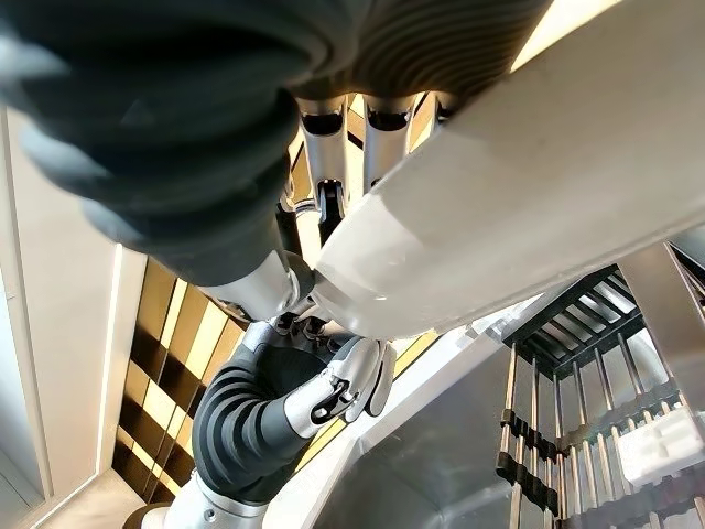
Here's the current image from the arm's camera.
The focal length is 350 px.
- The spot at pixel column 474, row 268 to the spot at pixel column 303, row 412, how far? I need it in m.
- Approx. 0.130 m
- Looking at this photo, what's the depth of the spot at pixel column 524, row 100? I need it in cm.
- Approx. 6.8 cm
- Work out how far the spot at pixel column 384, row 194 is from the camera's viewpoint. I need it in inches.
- Approx. 3.7 in
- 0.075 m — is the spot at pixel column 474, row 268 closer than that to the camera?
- No
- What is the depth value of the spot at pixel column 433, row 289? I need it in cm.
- Approx. 10.9 cm
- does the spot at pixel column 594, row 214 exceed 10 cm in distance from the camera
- No
